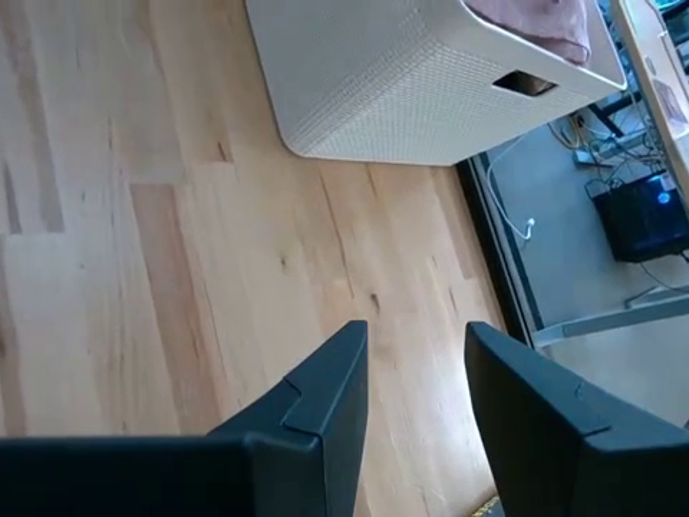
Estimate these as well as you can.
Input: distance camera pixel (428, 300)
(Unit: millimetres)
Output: The range from the camera to pixel (428, 300) is 501 millimeters.
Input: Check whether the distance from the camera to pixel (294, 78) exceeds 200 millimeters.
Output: yes
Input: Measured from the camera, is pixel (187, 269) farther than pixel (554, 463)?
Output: yes
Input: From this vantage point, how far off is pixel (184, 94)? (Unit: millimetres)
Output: Pixel (184, 94) appears at a camera distance of 398 millimeters.
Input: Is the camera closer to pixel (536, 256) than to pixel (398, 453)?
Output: no
